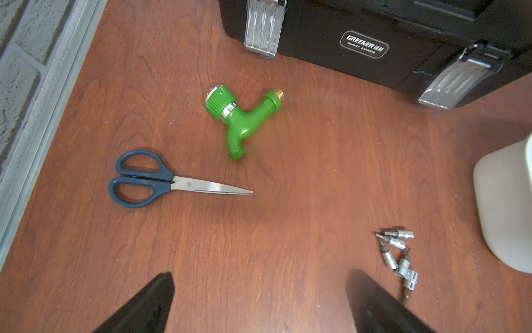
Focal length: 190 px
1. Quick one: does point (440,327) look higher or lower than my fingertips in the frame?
lower
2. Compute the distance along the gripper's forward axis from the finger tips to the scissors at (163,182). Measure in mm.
about 132 mm
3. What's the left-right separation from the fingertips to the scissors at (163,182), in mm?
left by 118 mm
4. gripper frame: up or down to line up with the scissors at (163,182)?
down
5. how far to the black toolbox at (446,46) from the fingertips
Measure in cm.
about 30 cm
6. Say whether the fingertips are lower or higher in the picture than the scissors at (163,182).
lower
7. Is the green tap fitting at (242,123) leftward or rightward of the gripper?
left
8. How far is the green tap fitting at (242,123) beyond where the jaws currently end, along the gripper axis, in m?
about 0.17 m
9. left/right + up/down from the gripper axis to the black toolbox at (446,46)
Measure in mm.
right by 211 mm, then up by 112 mm
